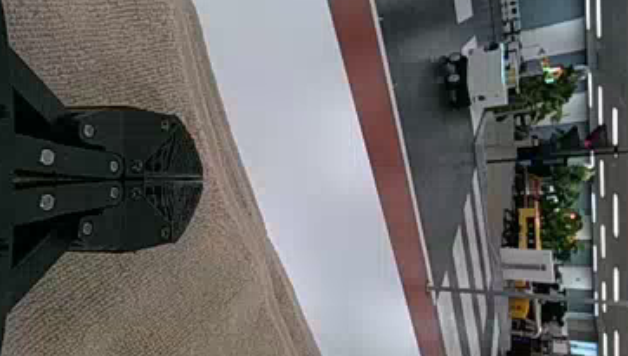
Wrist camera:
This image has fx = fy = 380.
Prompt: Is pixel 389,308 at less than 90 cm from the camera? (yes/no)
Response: Yes

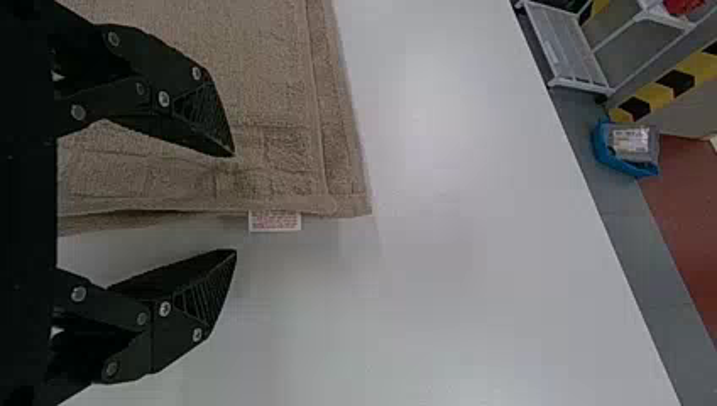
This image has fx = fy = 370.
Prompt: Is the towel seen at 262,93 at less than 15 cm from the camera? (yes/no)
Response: No

